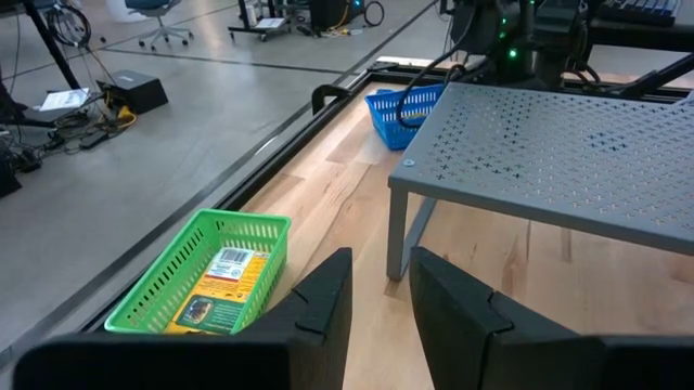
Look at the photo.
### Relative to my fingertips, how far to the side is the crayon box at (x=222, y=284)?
left: 13.7 cm

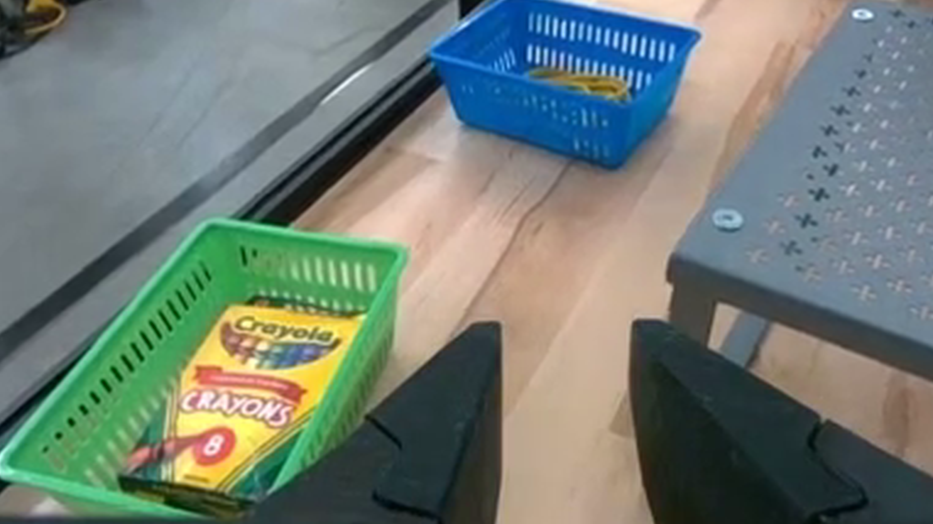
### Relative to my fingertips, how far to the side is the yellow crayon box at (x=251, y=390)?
left: 11.7 cm

